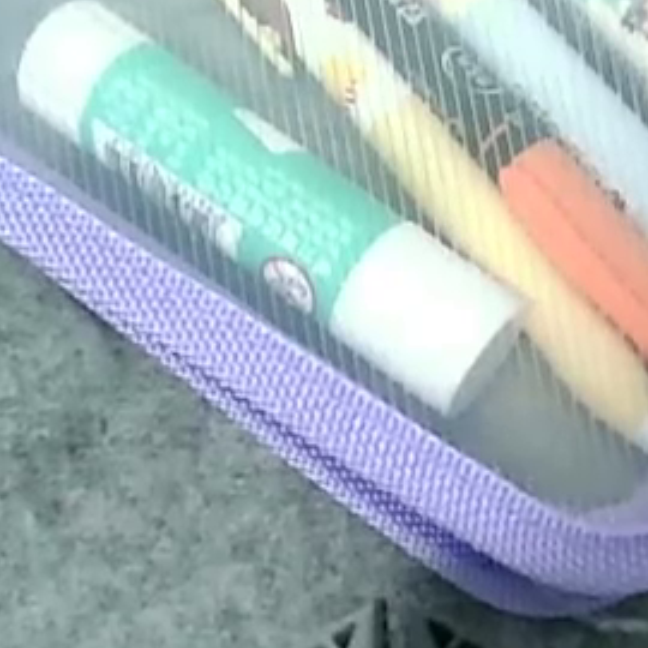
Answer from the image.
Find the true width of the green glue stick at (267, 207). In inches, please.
It measures about 0.8 inches.
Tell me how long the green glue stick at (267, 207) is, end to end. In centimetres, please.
Roughly 8.4 centimetres.
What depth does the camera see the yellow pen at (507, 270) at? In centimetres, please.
Looks like 16.9 centimetres.
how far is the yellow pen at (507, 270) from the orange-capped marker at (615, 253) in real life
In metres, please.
I'd say 0.017 metres.
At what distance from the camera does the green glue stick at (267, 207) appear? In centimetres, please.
16.1 centimetres or so.
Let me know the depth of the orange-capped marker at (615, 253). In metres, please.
Close to 0.168 metres.
